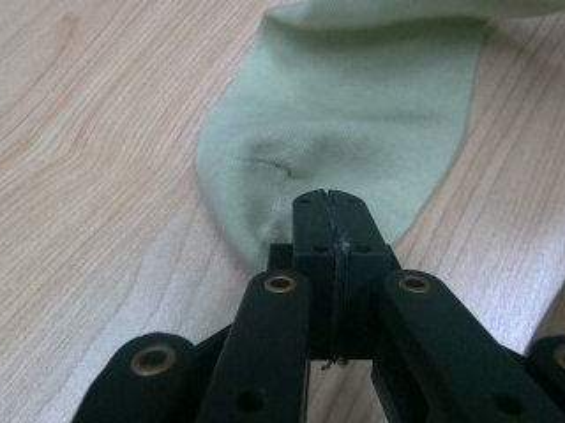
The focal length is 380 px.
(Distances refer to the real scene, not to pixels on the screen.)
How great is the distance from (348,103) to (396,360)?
79mm

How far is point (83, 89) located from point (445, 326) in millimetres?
148

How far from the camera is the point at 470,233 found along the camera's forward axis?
11.1 centimetres

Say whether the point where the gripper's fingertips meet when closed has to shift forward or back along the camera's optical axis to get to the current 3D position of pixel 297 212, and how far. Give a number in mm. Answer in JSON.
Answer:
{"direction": "back", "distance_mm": 22}

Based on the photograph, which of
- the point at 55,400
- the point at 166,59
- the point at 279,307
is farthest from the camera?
the point at 166,59

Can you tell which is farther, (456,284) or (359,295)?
(456,284)

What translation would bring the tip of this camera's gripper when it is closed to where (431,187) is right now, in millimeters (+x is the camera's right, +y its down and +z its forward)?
(34, -15, 4)

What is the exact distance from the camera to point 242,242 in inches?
3.91

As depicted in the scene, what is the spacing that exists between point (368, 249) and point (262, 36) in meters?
0.103

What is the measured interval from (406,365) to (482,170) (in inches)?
3.13

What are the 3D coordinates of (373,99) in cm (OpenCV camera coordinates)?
(2.8, -3.5, 11.9)

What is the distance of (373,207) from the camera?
0.101m

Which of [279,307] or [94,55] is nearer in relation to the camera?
[279,307]

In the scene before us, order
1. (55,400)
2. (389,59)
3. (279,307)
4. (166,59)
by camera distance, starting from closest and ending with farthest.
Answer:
(279,307), (55,400), (389,59), (166,59)

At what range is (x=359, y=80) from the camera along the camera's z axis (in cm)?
12.4

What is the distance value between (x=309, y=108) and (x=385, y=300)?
6.9 centimetres

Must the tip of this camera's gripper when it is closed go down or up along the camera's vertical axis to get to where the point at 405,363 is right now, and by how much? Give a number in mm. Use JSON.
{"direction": "down", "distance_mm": 18}

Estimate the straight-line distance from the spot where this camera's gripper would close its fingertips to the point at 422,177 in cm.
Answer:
3.7

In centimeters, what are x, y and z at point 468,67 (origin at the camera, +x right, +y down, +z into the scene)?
(6.6, -5.1, 13.4)

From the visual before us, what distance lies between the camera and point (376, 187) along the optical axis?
0.103 m

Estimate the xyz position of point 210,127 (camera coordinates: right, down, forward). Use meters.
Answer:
(-0.024, -0.028, 0.130)

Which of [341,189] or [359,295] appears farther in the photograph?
[341,189]

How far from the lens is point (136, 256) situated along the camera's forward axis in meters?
0.117

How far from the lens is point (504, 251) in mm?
108

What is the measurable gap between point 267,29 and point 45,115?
3.48 inches

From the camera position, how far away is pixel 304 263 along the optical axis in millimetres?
76

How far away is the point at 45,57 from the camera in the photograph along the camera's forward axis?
0.154 metres
